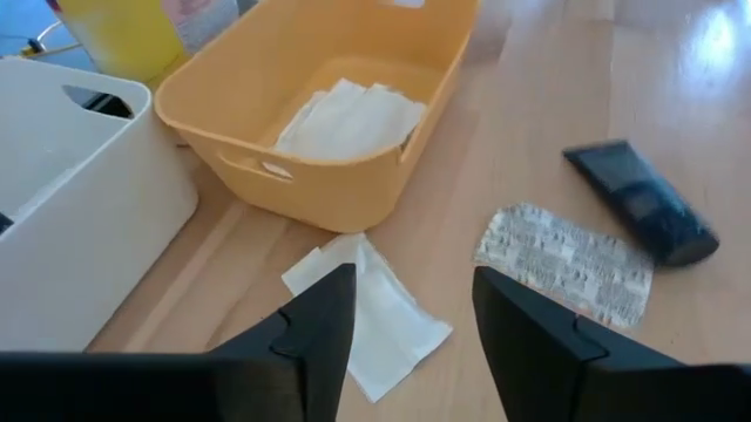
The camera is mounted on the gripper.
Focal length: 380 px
To set a cup down right next to the patterned sachet at (565, 263), which side of the image should it go on, left or right? Answer: right
Are both of these false from the camera's view: 'the black tube at (641, 217) is left of the gripper' and 'the gripper is right of the black tube at (641, 217)'? Answer: yes
If the two vertical halves of the frame changed places, would the black tube at (641, 217) be found to the right of the centre line? Answer: no
